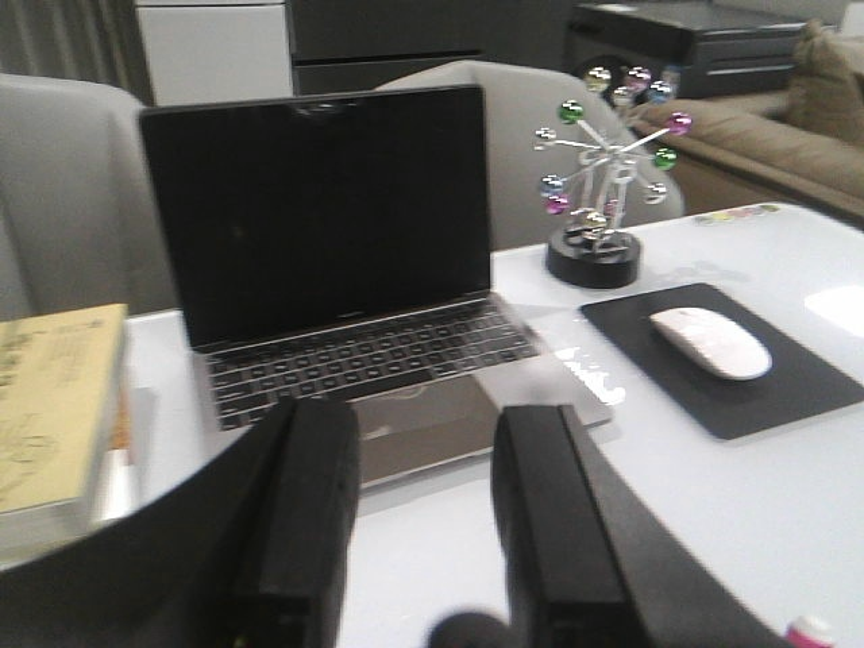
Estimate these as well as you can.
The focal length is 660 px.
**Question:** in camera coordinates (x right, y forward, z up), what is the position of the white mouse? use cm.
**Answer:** (24.5, 58.4, -4.1)

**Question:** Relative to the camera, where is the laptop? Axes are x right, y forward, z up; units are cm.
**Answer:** (-9.6, 59.5, 6.7)

